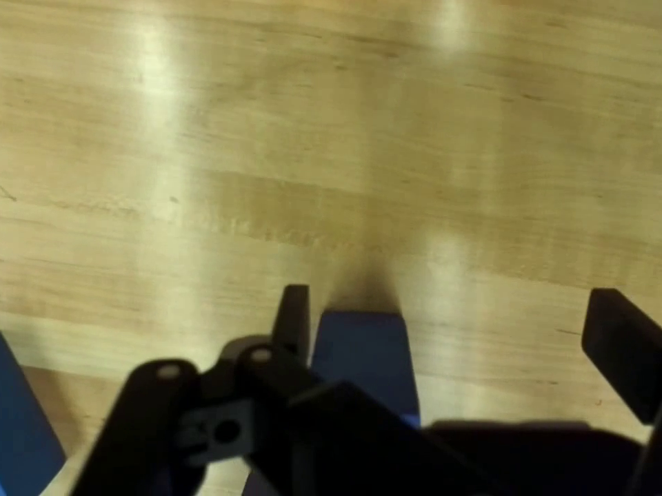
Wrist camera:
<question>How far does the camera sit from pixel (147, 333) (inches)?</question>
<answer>9.4</answer>
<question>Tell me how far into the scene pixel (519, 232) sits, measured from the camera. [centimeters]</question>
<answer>21.2</answer>
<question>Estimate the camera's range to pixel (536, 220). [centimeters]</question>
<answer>21.0</answer>
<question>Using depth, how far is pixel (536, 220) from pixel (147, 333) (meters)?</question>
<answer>0.182</answer>
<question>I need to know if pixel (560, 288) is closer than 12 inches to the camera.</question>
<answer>yes</answer>
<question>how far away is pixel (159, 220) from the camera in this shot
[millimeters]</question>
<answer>224</answer>
